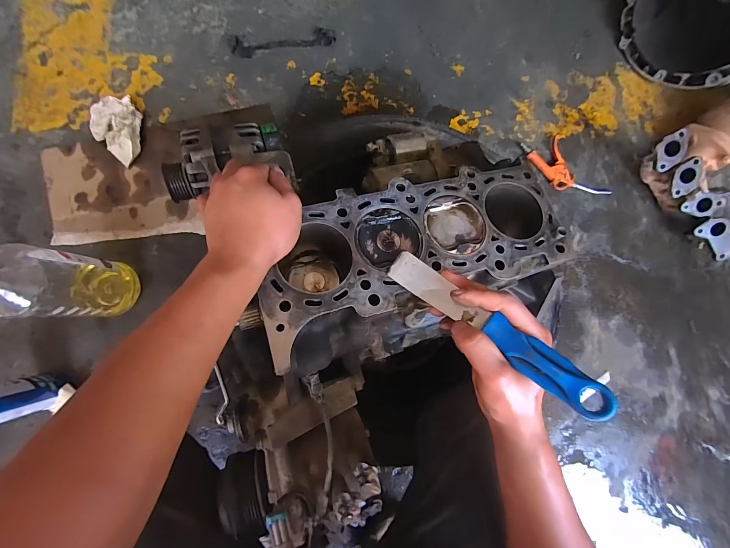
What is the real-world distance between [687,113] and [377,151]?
95.3 cm

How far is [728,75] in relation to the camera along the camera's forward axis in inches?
27.23

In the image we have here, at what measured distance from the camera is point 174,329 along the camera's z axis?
0.701 ft

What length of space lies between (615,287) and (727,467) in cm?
48.0

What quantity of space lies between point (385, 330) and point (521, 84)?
0.750 m

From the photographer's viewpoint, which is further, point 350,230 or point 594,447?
point 594,447

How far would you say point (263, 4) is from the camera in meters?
0.762

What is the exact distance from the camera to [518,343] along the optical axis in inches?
10.34

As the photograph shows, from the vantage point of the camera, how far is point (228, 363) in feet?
1.844

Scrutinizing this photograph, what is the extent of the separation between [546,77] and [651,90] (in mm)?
281

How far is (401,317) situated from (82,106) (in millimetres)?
840

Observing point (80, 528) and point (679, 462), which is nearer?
point (80, 528)

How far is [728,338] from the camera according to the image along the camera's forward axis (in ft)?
2.515

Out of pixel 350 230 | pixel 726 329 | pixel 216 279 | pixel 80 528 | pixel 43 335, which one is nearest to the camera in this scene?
pixel 80 528

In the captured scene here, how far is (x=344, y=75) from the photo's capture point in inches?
29.72

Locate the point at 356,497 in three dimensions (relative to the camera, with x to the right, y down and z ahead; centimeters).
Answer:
(-1.0, 27.8, 39.6)

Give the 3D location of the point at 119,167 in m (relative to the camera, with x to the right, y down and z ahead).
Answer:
(-0.524, -0.228, 0.680)

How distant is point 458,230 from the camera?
357 mm

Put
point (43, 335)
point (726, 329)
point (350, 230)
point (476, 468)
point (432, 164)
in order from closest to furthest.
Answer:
1. point (350, 230)
2. point (476, 468)
3. point (432, 164)
4. point (43, 335)
5. point (726, 329)

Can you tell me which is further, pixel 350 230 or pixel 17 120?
pixel 17 120

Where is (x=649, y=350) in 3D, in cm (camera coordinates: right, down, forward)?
(66.1, 17.8, 73.9)

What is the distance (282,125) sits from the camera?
727mm

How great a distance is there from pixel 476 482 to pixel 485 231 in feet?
1.022
